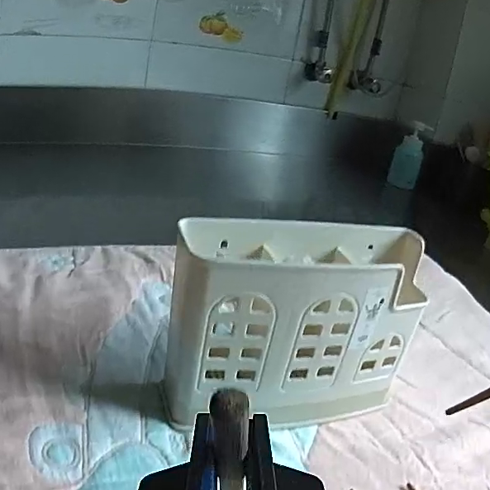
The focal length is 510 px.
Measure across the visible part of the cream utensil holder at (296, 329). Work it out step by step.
Physical size ≈ 15.6 cm
Edge pixels: (292, 425), (301, 222)
Size in pixels = √((301 − 292)² + (425 − 222)²) = 203 px
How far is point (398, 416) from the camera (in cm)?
42.1
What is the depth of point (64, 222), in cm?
65.8
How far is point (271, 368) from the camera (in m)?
0.355
